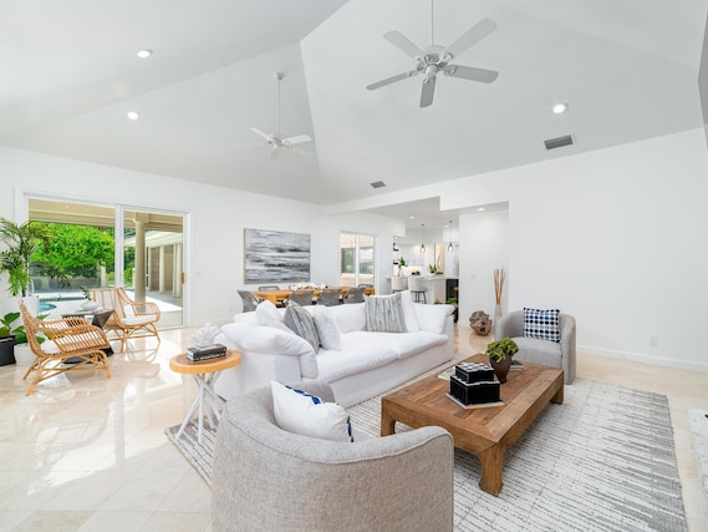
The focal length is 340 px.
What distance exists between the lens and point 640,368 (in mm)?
4141

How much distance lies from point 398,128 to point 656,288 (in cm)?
399

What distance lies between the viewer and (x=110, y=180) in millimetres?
5672

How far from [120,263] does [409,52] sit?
569 cm

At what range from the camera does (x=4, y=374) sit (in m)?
3.73

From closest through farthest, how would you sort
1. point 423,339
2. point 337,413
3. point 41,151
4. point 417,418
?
point 337,413 < point 417,418 < point 423,339 < point 41,151

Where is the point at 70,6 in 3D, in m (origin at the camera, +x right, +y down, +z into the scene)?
(-2.13, -1.94, 2.55)

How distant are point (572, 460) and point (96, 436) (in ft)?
10.8

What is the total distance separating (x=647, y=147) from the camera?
14.1 feet

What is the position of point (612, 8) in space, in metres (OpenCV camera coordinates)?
(2.24, -2.23, 2.98)

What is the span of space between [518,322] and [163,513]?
3.81 metres

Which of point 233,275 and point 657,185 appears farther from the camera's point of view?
point 233,275

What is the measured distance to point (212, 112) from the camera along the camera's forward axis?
16.3 ft

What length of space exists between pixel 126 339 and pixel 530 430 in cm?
506

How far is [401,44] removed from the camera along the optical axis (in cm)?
265

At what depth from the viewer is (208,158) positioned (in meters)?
6.00

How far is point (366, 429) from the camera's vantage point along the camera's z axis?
2.59 metres

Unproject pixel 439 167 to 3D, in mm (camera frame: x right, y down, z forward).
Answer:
(1470, -1693, 5896)

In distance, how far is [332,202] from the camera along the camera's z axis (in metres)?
8.55

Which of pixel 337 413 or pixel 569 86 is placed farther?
pixel 569 86

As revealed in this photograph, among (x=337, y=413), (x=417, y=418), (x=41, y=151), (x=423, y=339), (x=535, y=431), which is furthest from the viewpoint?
(x=41, y=151)

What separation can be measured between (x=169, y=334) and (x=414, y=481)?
19.3 feet

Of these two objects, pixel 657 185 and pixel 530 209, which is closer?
pixel 657 185
